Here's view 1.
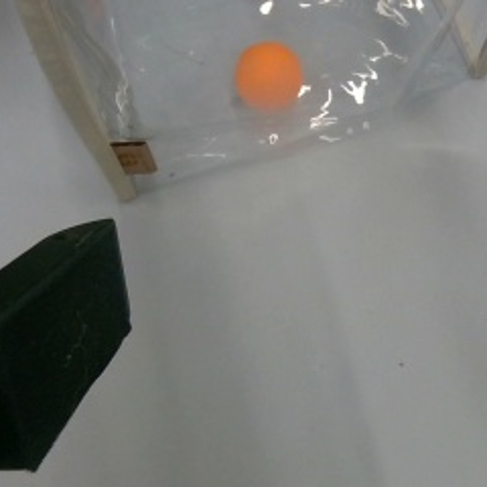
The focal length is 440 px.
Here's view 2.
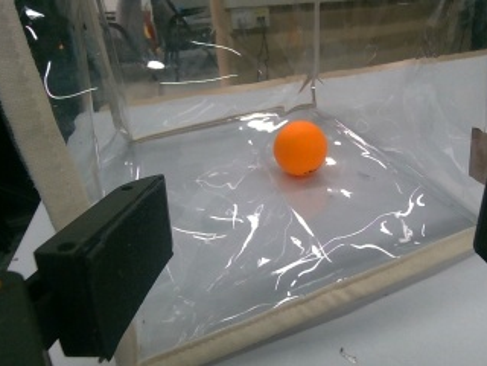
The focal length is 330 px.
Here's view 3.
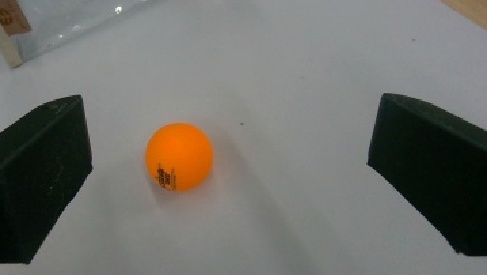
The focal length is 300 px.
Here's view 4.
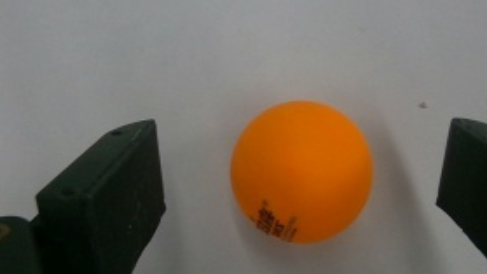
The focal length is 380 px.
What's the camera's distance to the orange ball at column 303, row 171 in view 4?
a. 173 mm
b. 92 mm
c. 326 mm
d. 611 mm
b. 92 mm

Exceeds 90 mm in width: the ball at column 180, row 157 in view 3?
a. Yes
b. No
b. No

